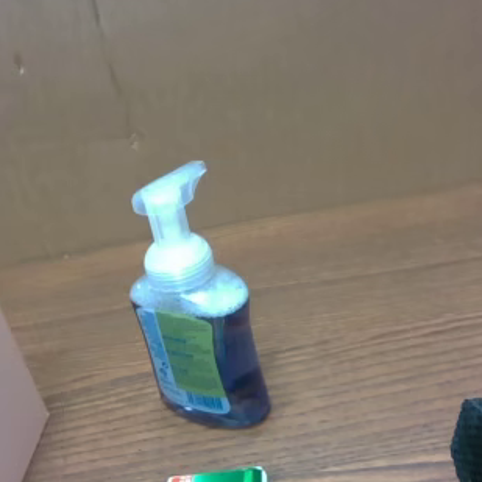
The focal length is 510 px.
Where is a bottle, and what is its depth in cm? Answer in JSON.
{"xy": [187, 294], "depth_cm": 30.3}
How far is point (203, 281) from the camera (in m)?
0.30
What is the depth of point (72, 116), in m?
0.58
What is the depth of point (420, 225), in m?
0.54
